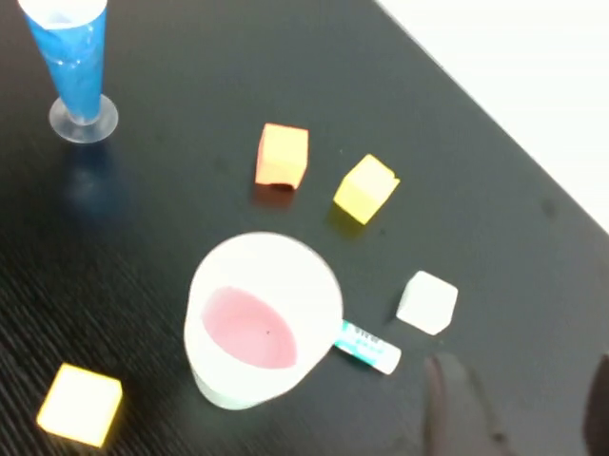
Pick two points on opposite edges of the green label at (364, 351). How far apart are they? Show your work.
Physical size ≈ 2.2 cm
Endpoints: (360, 360), (374, 335)
Apparent size = √((374 − 360)² + (360 − 335)²) = 29 px
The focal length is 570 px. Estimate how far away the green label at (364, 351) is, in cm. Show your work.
Distance = focal length × physical size / apparent size = 570 × 2.2 / 29 = 43.2 cm
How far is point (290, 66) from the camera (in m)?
0.545
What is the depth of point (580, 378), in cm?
46.2
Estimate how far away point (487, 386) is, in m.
0.443
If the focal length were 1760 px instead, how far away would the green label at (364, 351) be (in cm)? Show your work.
Distance = focal length × physical size / apparent size = 1760 × 2.2 / 29 = 133.5 cm
